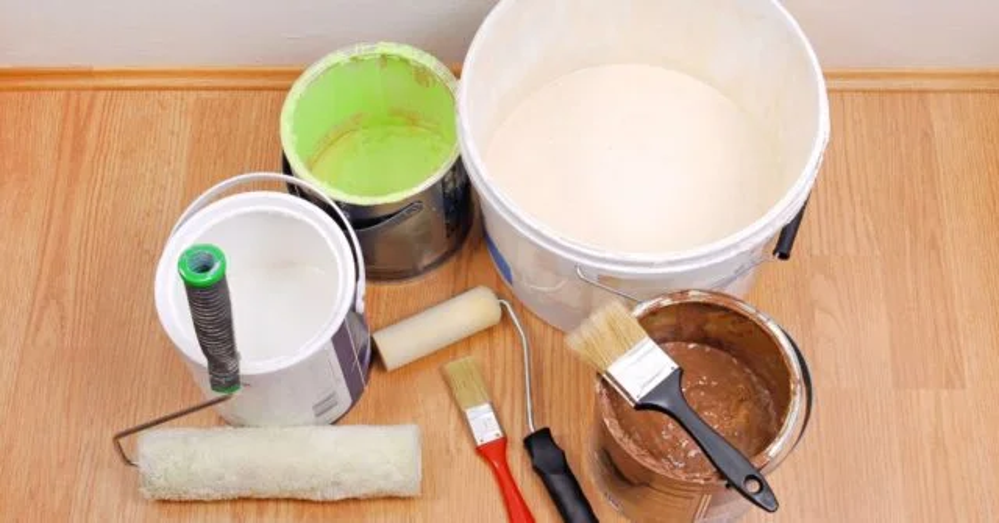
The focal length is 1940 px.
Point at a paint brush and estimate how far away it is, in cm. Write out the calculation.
Pixel: (659, 391)
Opposite edges: (587, 319), (776, 509)
Size in the image = √((776 − 587)² + (509 − 319)²) = 268 px
Real size ≈ 20.2 cm
Distance from the camera = focal length × real size ÷ size in the image = 1940 × 20.2 ÷ 268 = 146.2 cm
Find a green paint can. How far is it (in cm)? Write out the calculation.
Pixel: (381, 152)
Opposite edges: (337, 52), (431, 267)
Size in the image = √((431 − 337)² + (267 − 52)²) = 235 px
Real size ≈ 21.0 cm
Distance from the camera = focal length × real size ÷ size in the image = 1940 × 21.0 ÷ 235 = 173.4 cm
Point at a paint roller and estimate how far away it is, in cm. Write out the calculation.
Pixel: (261, 445)
Opposite edges: (205, 402), (414, 495)
Size in the image = √((414 − 205)² + (495 − 402)²) = 229 px
Real size ≈ 19.0 cm
Distance from the camera = focal length × real size ÷ size in the image = 1940 × 19.0 ÷ 229 = 161.0 cm
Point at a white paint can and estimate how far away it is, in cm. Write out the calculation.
Pixel: (277, 302)
Opposite edges: (230, 180), (320, 423)
Size in the image = √((320 − 230)² + (423 − 180)²) = 259 px
Real size ≈ 21.8 cm
Distance from the camera = focal length × real size ÷ size in the image = 1940 × 21.8 ÷ 259 = 163.3 cm
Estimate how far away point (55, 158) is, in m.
1.80
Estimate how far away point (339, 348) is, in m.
1.59
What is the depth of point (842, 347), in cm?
170.1
